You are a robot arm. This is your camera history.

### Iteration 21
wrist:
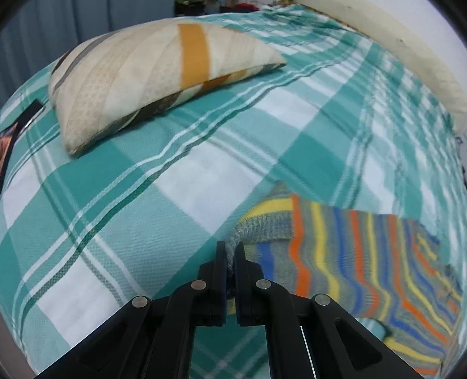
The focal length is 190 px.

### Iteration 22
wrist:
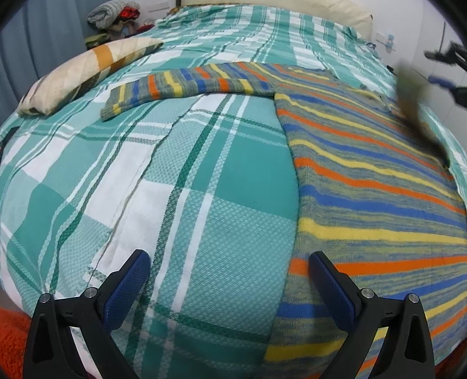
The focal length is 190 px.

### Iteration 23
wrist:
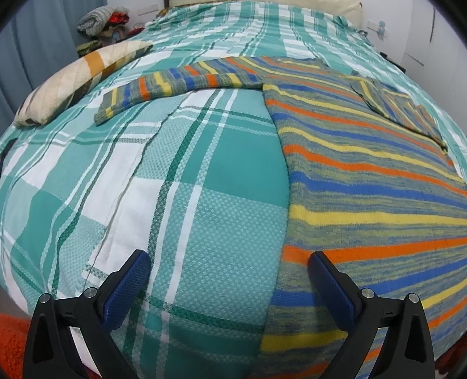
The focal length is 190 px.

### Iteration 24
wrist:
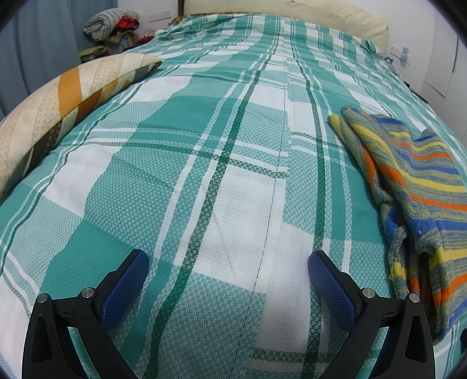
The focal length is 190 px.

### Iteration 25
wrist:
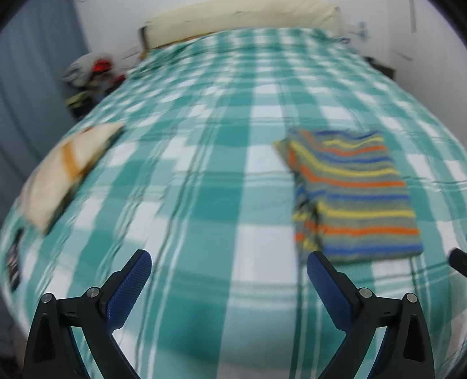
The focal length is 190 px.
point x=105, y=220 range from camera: 27.2 cm
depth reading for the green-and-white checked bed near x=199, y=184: 29.2 cm
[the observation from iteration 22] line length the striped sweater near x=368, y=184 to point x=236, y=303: 15.4 cm
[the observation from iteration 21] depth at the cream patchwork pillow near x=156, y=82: 17.7 cm
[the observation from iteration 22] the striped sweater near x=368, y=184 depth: 14.7 cm
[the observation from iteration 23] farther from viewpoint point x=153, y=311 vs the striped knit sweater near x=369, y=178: The striped knit sweater near x=369, y=178
